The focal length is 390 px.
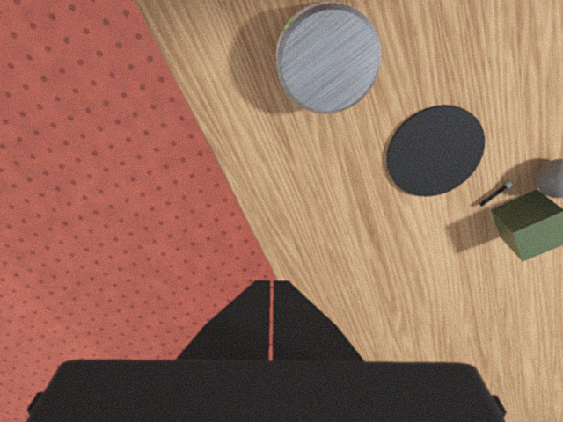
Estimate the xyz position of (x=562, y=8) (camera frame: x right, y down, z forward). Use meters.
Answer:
(0.238, -0.172, 0.331)

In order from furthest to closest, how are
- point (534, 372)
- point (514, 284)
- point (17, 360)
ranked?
point (17, 360) → point (534, 372) → point (514, 284)

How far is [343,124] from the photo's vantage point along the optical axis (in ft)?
1.23

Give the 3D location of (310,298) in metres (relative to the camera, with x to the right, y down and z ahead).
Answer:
(0.037, 0.110, 0.490)

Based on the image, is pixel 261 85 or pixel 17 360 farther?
pixel 17 360

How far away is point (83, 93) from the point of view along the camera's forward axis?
43.64 inches

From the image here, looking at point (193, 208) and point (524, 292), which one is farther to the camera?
point (193, 208)

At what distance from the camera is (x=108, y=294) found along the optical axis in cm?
149.4

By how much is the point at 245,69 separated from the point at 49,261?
136.3cm

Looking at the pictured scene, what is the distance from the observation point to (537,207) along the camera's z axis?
0.40 metres

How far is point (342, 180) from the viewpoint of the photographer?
1.333 feet

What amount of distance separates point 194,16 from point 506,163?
0.33 metres

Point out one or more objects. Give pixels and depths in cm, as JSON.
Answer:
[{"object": "block", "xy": [530, 224], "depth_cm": 39.0}, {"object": "ball", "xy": [551, 178], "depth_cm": 38.1}, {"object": "bolt", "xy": [502, 188], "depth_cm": 41.2}, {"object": "can", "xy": [328, 57], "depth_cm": 31.0}, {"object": "coaster", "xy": [435, 150], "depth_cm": 38.9}]

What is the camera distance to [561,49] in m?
0.35

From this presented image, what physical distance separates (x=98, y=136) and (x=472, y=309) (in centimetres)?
109.9

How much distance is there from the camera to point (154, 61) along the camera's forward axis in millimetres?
1073

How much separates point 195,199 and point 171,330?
0.64 meters

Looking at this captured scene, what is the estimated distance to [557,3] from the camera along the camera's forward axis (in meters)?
0.33
